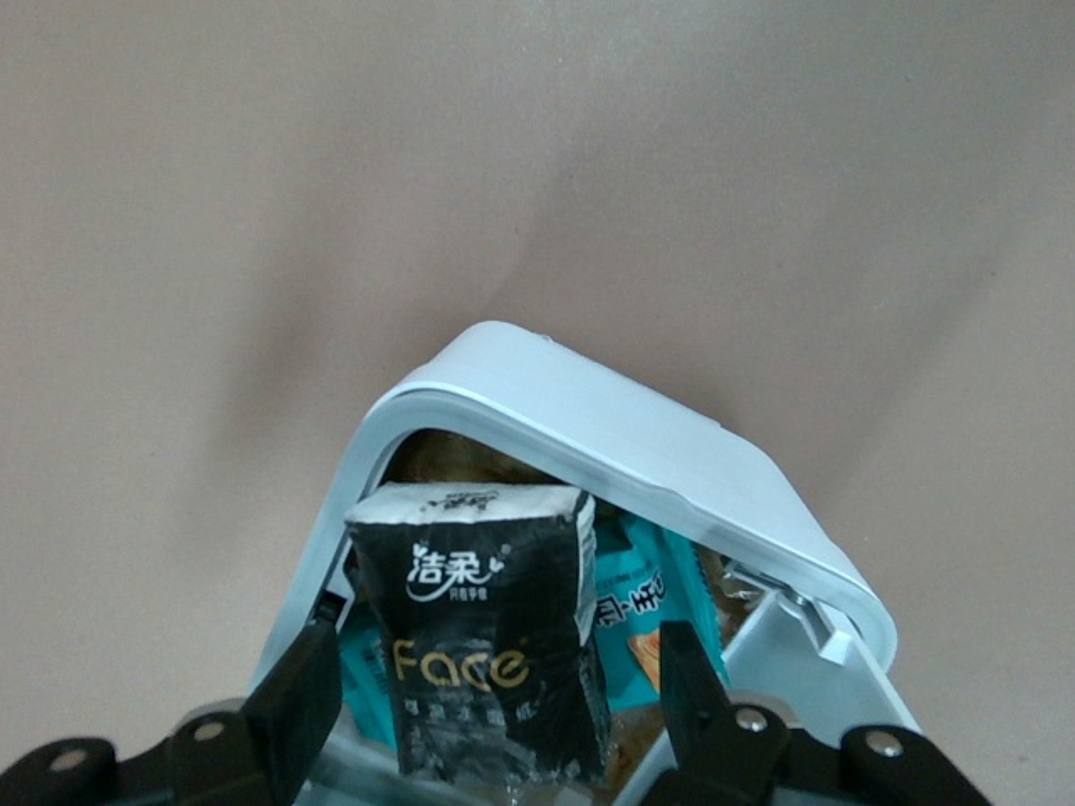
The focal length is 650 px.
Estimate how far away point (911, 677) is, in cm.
30.4
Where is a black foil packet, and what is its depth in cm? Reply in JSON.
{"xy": [479, 638], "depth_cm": 15.0}
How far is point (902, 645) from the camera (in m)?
0.299
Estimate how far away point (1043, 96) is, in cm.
22.6
